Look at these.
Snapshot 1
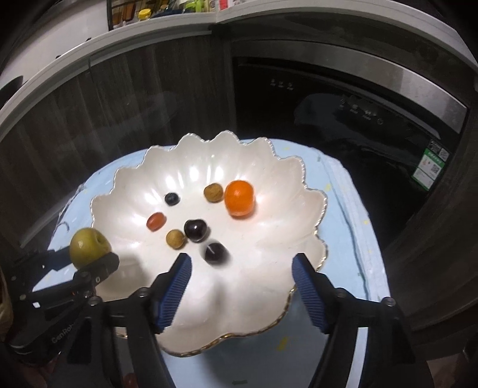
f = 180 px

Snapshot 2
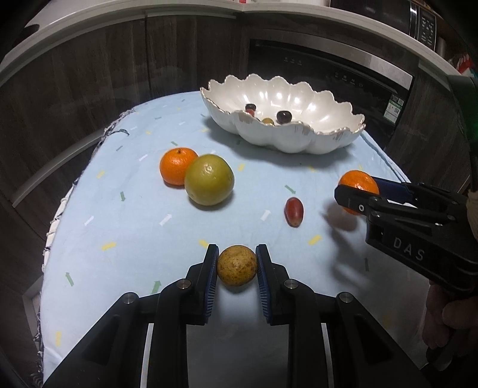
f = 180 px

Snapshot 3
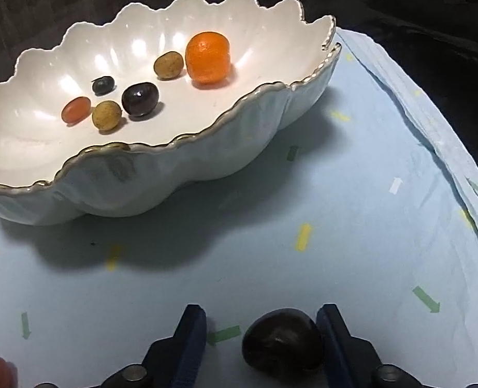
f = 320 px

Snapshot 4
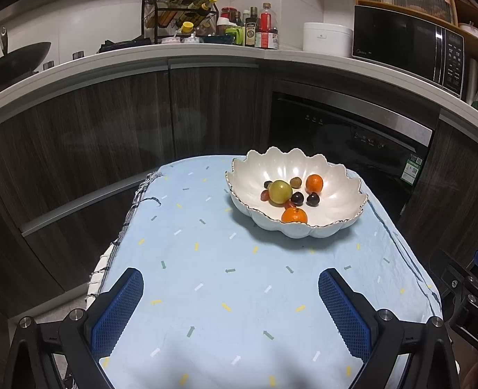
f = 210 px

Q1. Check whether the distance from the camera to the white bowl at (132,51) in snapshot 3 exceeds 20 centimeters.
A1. yes

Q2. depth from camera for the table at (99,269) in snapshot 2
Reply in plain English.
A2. The depth of the table at (99,269) in snapshot 2 is 12.6 centimeters.

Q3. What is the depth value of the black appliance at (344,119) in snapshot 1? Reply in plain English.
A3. The distance between the lens and the black appliance at (344,119) in snapshot 1 is 29.0 centimeters.

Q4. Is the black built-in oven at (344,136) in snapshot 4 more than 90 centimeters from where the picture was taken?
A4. no

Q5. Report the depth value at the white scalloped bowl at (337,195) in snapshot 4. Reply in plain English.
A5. The distance between the lens and the white scalloped bowl at (337,195) in snapshot 4 is 44.6 centimeters.

